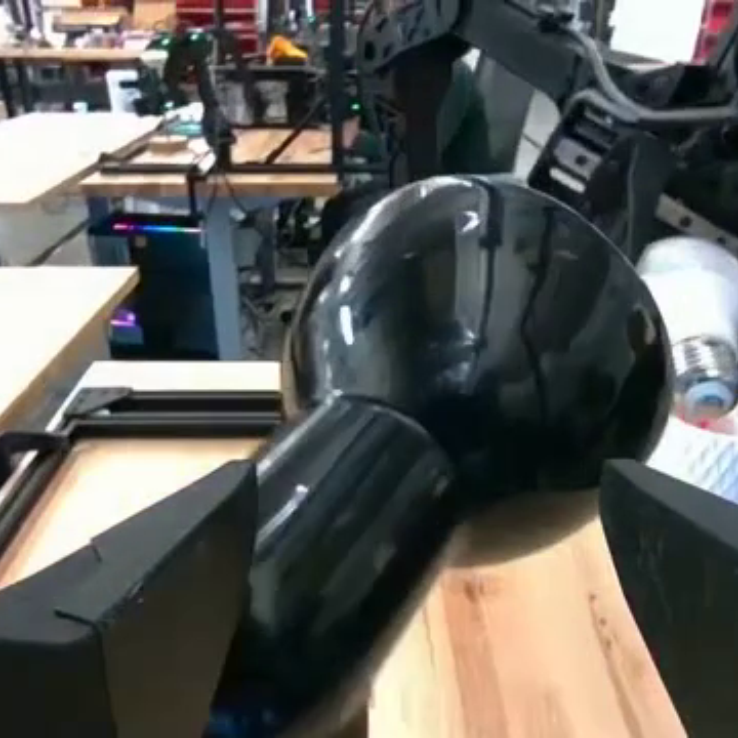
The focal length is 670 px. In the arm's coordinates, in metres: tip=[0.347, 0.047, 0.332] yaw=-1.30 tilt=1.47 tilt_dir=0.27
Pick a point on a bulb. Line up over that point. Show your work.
Bulb: at (693, 275)
Going straight down, the gripper lands at: (437, 534)
Offset right in the image ≈ 0.122 m
Offset up in the image ≈ 0.177 m
Image right, in the arm's axes = (cos(yaw), sin(yaw)) = (cos(-1.30), sin(-1.30)) = (0.267, -0.964)
Image up, in the arm's axes = (-sin(yaw), cos(yaw)) = (0.964, 0.267)
Move = offset right × image right + offset up × image up = 0.122 × (0.267, -0.964) + 0.177 × (0.964, 0.267) = (0.203, -0.070) m
New position = tip + move = (0.347, 0.047) + (0.203, -0.070) = (0.550, -0.023) m
Length of the move = √(0.203² + (-0.070)²) = 0.215 m
Lined up already (within 0.02 m)? 0.215 ≥ 0.02, so no
